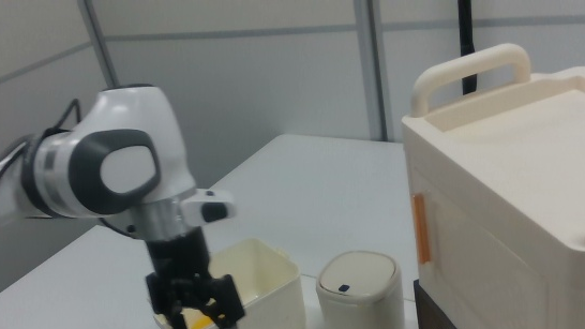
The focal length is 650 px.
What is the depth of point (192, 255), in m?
0.80
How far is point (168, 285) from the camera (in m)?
0.85
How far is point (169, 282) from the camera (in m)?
0.85
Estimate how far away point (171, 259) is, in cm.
79.3
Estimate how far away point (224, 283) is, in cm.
79.8
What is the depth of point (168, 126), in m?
0.75
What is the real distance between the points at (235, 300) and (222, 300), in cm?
2.0
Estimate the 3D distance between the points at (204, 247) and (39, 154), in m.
0.22
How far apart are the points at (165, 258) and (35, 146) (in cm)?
19.7
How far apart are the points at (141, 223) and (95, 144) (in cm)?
13.0
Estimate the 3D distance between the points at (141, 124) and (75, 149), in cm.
8.9
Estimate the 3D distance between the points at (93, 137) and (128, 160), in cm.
4.2
